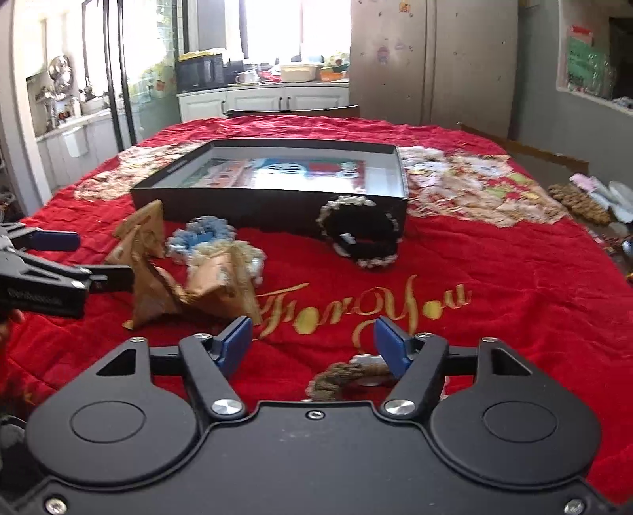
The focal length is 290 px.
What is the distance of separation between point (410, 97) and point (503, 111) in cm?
53.3

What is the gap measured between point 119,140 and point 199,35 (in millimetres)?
1208

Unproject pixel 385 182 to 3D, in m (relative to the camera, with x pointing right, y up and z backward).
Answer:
(0.093, 0.088, -0.375)

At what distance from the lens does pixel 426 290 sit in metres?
0.22

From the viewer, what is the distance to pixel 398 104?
53.86 inches

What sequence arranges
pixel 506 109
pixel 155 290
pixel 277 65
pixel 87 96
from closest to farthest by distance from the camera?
pixel 155 290
pixel 506 109
pixel 277 65
pixel 87 96

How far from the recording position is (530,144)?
1131 millimetres

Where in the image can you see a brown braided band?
[348,376]

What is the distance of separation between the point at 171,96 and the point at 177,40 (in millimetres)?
530

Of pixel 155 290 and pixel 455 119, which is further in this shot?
pixel 455 119

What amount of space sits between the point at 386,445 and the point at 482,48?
1705mm

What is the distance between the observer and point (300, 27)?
1873 mm

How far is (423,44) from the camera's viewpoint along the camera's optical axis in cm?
114.8

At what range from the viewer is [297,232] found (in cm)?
28.7

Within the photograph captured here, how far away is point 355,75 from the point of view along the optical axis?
1.34m

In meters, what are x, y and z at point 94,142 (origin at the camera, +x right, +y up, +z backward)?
(-2.093, 1.013, -2.095)

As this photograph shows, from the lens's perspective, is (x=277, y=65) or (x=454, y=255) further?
(x=277, y=65)

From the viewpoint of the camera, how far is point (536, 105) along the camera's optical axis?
3.343 feet
